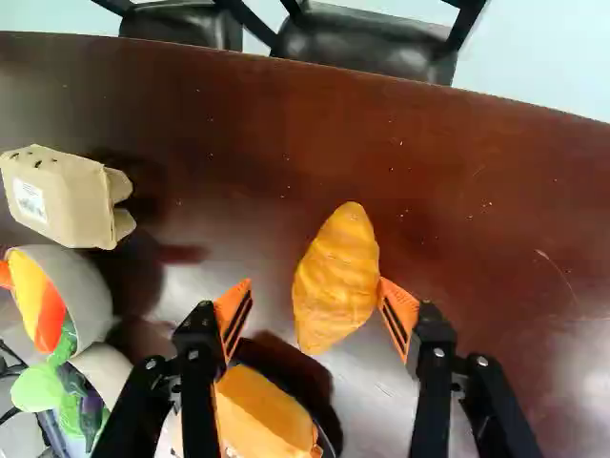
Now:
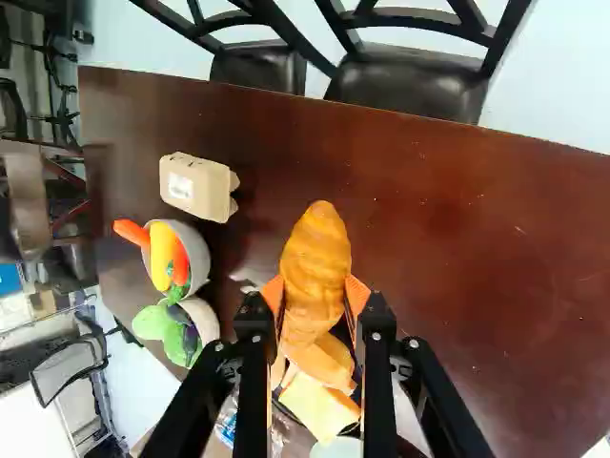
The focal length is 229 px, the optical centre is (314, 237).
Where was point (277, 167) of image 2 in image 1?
[183, 162]
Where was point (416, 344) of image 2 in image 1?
on the gripper
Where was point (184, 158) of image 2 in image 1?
[33, 154]
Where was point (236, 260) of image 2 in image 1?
[147, 296]
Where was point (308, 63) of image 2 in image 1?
[243, 29]
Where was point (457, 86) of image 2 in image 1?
[421, 58]
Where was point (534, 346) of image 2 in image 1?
[549, 404]
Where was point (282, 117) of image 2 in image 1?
[179, 84]
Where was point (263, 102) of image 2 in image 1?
[149, 60]
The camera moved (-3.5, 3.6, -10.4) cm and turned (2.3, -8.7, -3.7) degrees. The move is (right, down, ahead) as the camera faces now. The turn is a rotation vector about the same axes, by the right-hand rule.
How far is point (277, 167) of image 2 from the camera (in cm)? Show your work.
Same point in image 1: (183, 162)
Lens distortion: small
Corrected for the turn = (183, 162) rotated by (-2.3, 8.7, 3.7) degrees = (231, 170)
Shift in x = 231 − 277 = -46 px
Pixels from centre = 231 − 314 = -83 px
Depth = (focal length × move right − pixels from centre × move ahead) ÷ shift = (229 × (-3.5) − (-83) × (-10.4)) ÷ (-46) = (-801.5 − 863.2) ÷ (-46) = -1664.7 ÷ (-46) = 36.2 cm
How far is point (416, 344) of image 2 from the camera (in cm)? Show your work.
Same point in image 1: it moves with the camera, so can't triangulate
Depth by eye ≈ 12.2 cm
